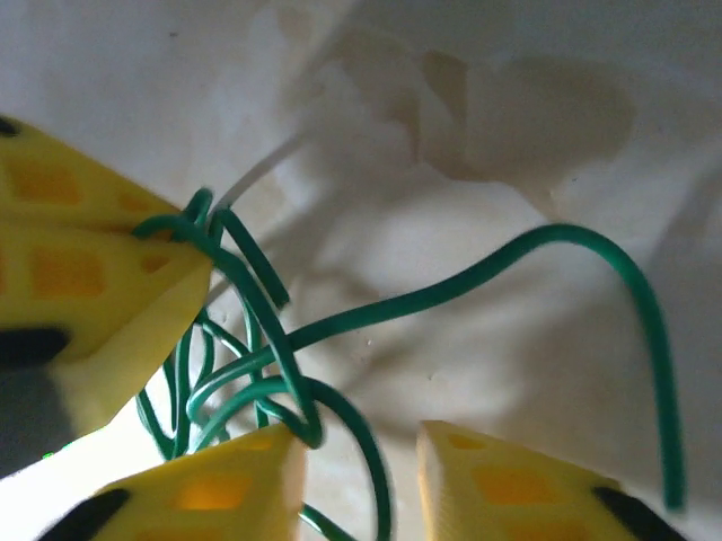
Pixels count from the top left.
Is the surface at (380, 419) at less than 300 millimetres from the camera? yes
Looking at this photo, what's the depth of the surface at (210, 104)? 110 millimetres
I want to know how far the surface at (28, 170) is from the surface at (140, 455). 106 millimetres
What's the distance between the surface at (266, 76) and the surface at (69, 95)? 72 millimetres
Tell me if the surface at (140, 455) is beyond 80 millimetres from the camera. yes
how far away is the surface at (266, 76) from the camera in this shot 102 millimetres
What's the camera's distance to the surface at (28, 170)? 74 millimetres
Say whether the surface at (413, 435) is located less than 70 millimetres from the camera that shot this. no
